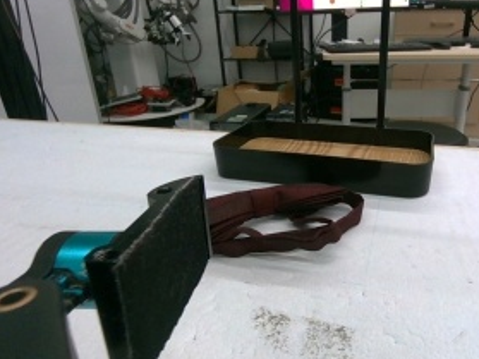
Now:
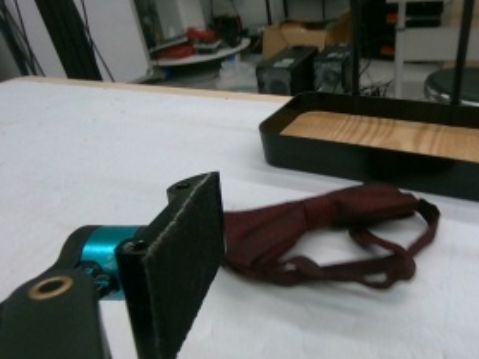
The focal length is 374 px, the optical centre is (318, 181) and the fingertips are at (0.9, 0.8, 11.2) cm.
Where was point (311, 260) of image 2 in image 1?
[256, 231]
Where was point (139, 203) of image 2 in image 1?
[101, 207]
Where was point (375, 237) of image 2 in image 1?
[310, 218]
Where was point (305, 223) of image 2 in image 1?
[251, 207]
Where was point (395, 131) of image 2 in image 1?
[332, 150]
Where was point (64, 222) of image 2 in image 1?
[23, 223]
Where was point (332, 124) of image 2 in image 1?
[278, 145]
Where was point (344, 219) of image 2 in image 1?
[284, 205]
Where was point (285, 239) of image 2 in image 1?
[234, 216]
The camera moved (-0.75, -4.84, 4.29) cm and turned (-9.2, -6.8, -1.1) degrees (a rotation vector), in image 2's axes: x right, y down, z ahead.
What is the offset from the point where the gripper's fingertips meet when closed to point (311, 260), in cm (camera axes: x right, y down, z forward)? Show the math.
Same point in image 1: (256, 231)
Lens distortion: small
Without the rotation = (256, 231) rotated by (9.2, 6.8, 1.1) degrees = (301, 170)
Parallax in y = 170 - 260 = -90 px
Pixels from centre = 170 - 181 = -11 px
Depth = (focal length * move down - pixels from centre * move ahead) / parallax = (374 * (-4.84) - (-11) * 4.29) / (-90) = (-1810.16 - (-47.19)) / (-90) = -1762.97 / (-90) = 19.6 cm
Right of the camera = (x - centre x) * depth / focal length = (311 - 318) * 19.6 / 374 = -0.4 cm
Down from the camera = (y - centre y) * depth / focal length = (260 - 181) * 19.6 / 374 = 4.1 cm
Offset = (right, down, depth) - fingertips = (-0.4, 4.1, 19.6) - (0.9, 0.8, 11.2) = (-1.3, 3.3, 8.4) cm
Between the fingers? no
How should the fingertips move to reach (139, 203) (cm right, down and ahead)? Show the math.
Same point in image 1: (101, 207)
Lens distortion: small
Without the rotation = (101, 207) rotated by (9.2, 6.8, 1.1) degrees = (156, 143)
Parallax in y = 143 - 203 = -60 px
Pixels from centre = 143 - 181 = -38 px
Depth = (focal length * move down - pixels from centre * move ahead) / parallax = (374 * (-4.84) - (-38) * 4.29) / (-60) = (-1810.16 - (-163.02)) / (-60) = -1647.14 / (-60) = 27.5 cm
Right of the camera = (x - centre x) * depth / focal length = (139 - 318) * 27.5 / 374 = -13.2 cm
Down from the camera = (y - centre y) * depth / focal length = (203 - 181) * 27.5 / 374 = 1.6 cm
Offset = (right, down, depth) - fingertips = (-13.2, 1.6, 27.5) - (0.9, 0.8, 11.2) = (-14.1, 0.8, 16.3) cm
Between the fingers? no
